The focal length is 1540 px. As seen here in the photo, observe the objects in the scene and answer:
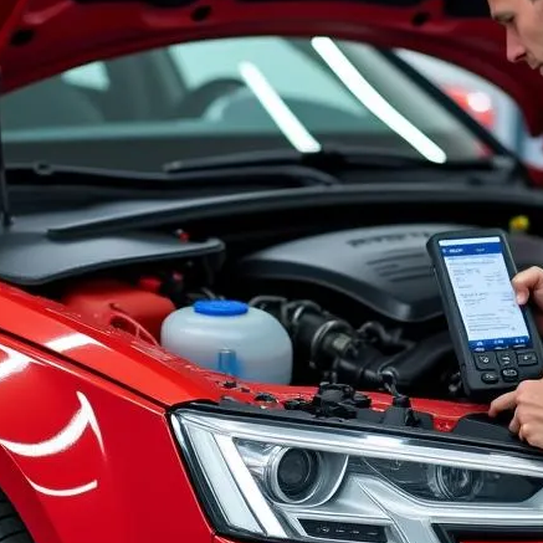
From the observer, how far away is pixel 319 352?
7.53 feet

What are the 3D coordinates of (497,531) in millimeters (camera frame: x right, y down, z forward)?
(255, 293, 1742)

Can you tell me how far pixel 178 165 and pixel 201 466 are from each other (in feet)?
3.80

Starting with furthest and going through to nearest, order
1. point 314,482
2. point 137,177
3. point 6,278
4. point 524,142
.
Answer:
point 524,142
point 137,177
point 6,278
point 314,482

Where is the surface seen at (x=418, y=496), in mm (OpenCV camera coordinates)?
(169, 259, 1782)

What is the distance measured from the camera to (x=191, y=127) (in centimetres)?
308

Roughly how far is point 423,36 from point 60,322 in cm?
134

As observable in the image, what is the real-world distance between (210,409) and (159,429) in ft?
0.20

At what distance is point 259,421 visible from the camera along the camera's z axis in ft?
5.84

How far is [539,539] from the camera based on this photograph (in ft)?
5.70

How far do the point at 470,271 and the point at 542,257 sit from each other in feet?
1.41

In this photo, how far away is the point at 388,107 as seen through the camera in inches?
131

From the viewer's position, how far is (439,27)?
300cm

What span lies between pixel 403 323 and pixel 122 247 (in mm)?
440

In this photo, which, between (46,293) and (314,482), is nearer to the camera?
(314,482)

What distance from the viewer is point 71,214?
252cm

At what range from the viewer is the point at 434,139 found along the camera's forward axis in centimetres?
326

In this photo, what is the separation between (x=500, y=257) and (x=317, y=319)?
11.9 inches

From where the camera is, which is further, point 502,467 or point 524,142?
point 524,142

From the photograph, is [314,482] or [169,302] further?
[169,302]

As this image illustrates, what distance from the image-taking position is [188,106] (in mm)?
3181

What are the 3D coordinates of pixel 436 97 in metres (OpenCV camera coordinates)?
(0.37, -0.39, 3.46)

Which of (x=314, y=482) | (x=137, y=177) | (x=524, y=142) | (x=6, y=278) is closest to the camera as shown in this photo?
(x=314, y=482)
